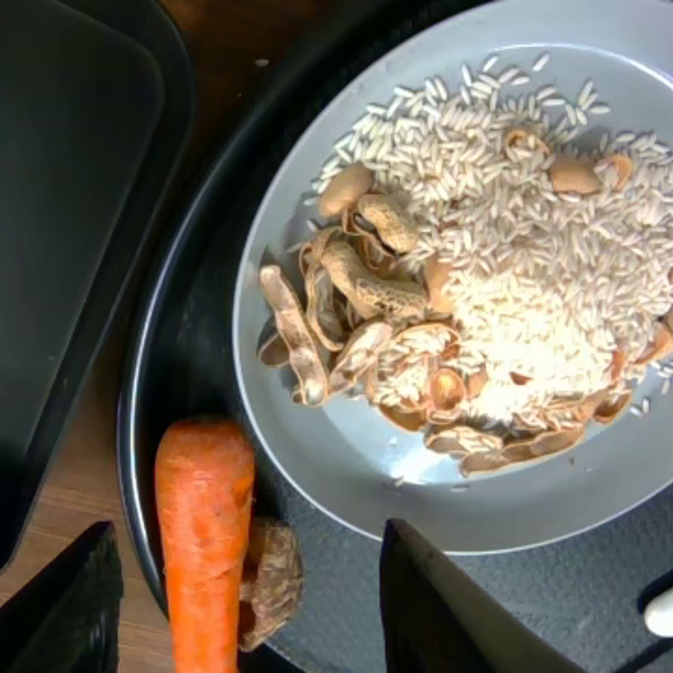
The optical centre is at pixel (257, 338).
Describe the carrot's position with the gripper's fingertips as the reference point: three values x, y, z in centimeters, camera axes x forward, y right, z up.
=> (9.9, -1.5, -0.4)
